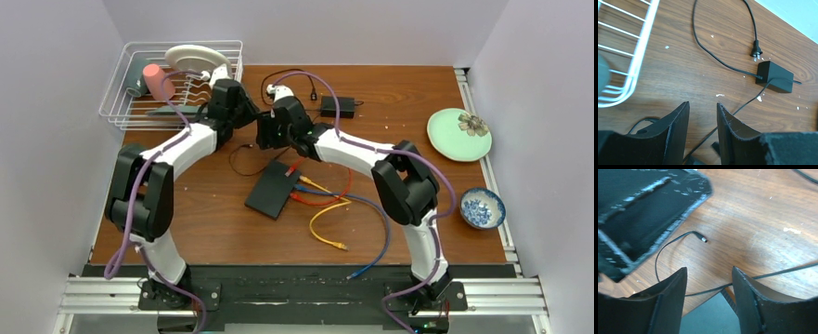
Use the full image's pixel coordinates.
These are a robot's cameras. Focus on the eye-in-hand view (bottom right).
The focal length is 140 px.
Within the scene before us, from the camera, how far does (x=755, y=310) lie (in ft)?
0.243

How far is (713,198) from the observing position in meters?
0.231

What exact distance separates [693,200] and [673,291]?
0.064 metres

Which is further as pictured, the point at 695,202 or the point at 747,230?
the point at 747,230

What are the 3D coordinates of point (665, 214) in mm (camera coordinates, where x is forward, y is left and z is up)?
(77, 26, 22)

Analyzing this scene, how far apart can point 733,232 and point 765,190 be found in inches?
3.12

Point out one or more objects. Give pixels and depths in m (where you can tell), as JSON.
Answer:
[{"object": "wooden table", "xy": [752, 221], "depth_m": 0.209}, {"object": "thin black cord", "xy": [656, 262]}]

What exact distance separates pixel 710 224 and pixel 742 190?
0.075 meters

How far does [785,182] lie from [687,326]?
26.3 centimetres

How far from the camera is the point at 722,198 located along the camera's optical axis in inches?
8.87

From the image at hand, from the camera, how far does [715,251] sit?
22.7 centimetres

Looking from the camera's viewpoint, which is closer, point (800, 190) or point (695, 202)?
point (695, 202)

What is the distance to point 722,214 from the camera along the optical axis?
225 millimetres

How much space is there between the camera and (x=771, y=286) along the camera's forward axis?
0.198 meters

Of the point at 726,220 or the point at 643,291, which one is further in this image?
the point at 726,220

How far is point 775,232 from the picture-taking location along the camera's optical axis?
19.8 cm

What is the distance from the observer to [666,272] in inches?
10.12

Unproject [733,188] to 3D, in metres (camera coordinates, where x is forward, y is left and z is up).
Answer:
(0.220, -0.037, 0.107)
